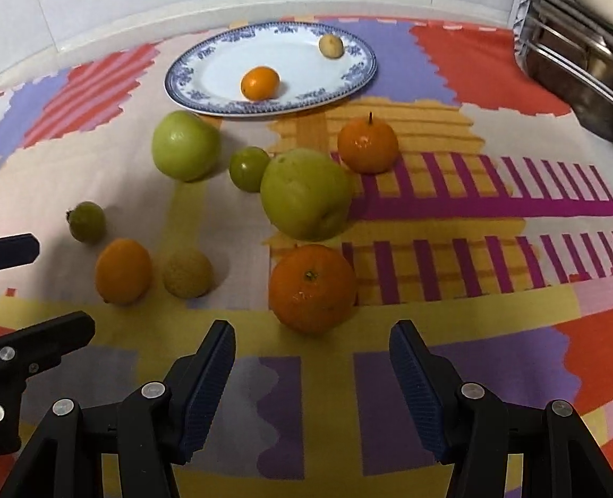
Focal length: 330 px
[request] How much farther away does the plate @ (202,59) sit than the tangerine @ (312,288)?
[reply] approximately 17.6 cm
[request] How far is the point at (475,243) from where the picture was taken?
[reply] approximately 18.7 cm
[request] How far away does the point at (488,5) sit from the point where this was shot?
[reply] approximately 32.3 cm
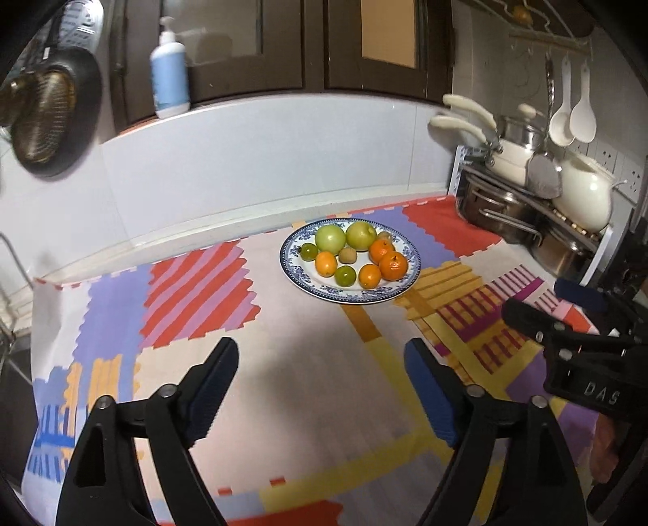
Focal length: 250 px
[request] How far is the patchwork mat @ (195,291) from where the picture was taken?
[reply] approximately 33.7 cm
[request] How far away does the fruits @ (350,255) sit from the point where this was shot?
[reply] approximately 37.2 cm
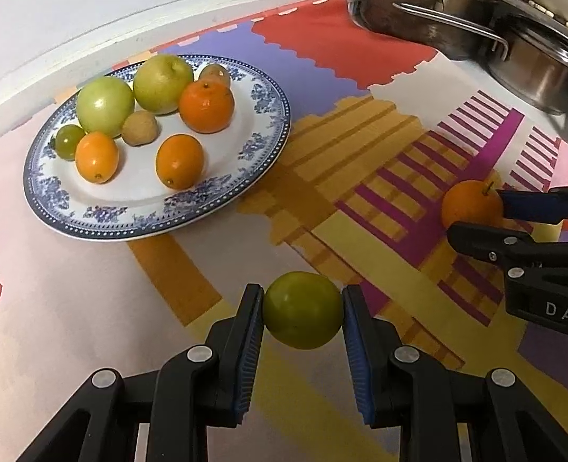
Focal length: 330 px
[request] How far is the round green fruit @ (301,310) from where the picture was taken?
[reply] approximately 10.5 cm
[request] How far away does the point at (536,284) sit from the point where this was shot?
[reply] approximately 9.2 cm
